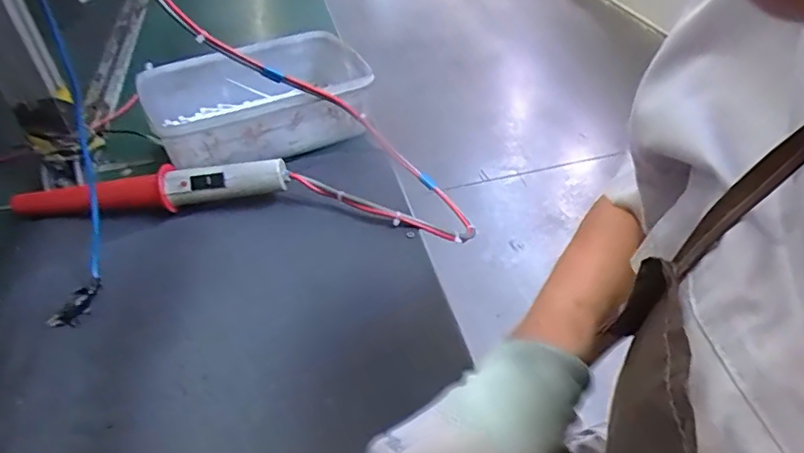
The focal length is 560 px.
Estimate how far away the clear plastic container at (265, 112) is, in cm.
60.2
